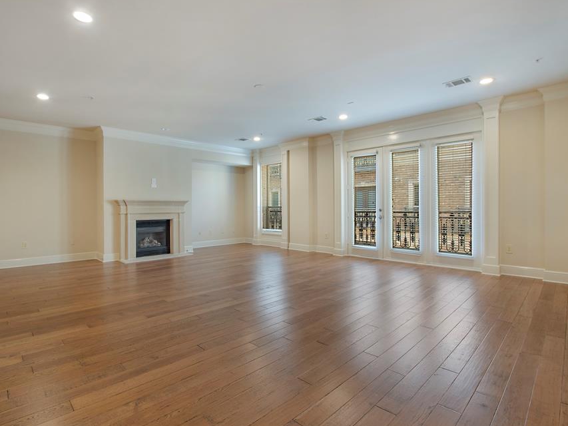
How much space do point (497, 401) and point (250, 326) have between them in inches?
73.1

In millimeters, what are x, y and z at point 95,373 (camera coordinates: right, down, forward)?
(-1268, 1075, 2067)

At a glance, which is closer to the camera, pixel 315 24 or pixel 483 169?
pixel 315 24

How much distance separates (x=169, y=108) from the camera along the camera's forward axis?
5.12 metres

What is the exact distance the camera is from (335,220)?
23.8 ft

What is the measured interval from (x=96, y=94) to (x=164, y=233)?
142 inches

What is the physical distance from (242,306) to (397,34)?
3.18m

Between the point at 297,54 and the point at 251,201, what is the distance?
6.33 metres

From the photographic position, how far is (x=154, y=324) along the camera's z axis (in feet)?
9.66

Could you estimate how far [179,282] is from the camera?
461cm

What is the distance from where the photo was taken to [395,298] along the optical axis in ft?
12.7

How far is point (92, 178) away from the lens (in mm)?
6604

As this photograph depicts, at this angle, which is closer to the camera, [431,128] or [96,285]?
[96,285]

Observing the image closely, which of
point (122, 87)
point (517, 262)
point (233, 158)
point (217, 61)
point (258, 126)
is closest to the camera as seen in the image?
point (217, 61)

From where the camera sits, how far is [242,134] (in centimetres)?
707

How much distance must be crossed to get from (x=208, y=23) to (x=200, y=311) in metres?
2.80

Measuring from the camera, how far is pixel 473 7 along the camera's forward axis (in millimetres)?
2691

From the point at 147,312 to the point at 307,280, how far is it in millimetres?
2329

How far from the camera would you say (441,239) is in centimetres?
591

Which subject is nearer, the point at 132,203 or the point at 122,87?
the point at 122,87

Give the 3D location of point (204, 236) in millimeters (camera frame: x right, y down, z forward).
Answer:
(-2231, 662, 8732)

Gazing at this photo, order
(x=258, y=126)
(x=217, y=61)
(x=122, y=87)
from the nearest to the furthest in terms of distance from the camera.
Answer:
(x=217, y=61) < (x=122, y=87) < (x=258, y=126)

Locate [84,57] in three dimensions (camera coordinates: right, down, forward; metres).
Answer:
(-2.17, -1.69, 3.29)
